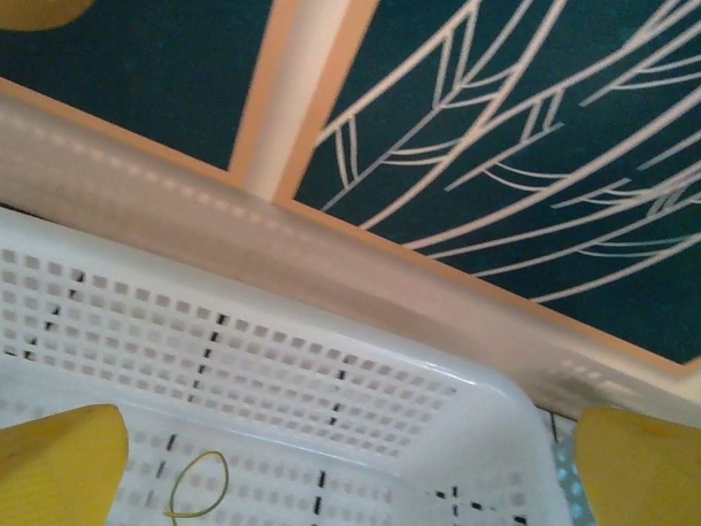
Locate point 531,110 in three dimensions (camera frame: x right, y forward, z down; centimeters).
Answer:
(8.5, 21.5, -7.2)

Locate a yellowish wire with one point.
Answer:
[195,497]

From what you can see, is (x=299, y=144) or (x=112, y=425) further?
(x=299, y=144)

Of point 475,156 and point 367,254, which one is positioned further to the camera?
point 367,254

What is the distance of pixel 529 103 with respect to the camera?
0.21 metres

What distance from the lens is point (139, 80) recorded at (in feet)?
0.77

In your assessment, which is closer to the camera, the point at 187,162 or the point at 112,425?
the point at 112,425

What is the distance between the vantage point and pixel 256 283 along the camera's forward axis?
1.106 ft

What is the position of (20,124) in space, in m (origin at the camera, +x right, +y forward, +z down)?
(-0.198, 0.267, -0.083)

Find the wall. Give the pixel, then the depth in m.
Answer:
(494, 157), 0.236 m

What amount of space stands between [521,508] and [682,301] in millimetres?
167

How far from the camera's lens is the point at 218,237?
1.007 feet

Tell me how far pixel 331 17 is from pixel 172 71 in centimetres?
8.8

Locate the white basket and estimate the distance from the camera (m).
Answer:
[264,353], 0.257 m

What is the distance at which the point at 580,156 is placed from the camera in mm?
228

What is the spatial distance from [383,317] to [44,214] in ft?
0.84

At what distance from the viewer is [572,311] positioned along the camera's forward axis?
1.019ft

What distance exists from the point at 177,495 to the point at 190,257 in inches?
6.13

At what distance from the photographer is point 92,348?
25.4 centimetres

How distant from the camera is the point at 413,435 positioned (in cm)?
29.0
